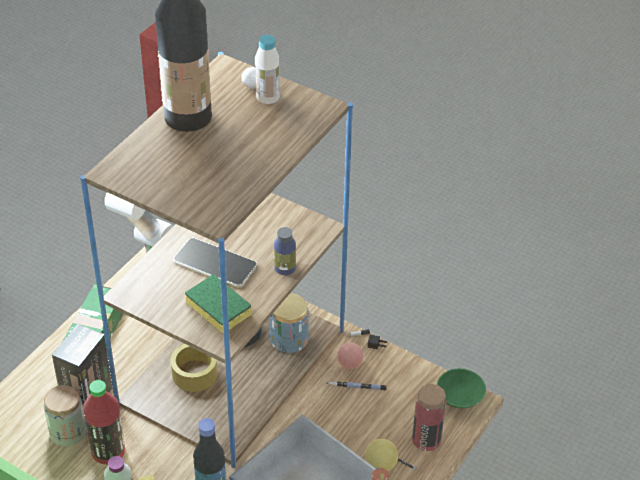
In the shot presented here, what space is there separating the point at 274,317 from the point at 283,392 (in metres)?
0.159

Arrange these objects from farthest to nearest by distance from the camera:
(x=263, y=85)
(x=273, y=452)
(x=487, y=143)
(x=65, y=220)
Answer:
1. (x=487, y=143)
2. (x=65, y=220)
3. (x=273, y=452)
4. (x=263, y=85)

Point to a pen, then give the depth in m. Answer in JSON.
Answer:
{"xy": [358, 385], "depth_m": 2.815}

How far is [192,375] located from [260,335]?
209mm

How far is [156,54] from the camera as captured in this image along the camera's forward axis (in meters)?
4.349

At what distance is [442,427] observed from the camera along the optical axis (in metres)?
2.673

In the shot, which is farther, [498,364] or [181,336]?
[498,364]

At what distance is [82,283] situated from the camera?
13.742 feet

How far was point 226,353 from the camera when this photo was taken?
2.423m

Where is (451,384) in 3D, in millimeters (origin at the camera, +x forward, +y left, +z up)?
(2824, -280, -308)

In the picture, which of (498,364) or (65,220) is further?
(65,220)

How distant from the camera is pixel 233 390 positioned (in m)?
2.797

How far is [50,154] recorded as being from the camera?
462.4cm

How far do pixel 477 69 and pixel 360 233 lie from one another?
39.41 inches

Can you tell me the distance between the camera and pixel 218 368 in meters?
2.840

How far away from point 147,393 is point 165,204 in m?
0.642

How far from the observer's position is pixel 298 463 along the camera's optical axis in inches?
105.46

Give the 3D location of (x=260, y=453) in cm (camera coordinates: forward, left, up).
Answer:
(261.3, 11.7, -42.1)
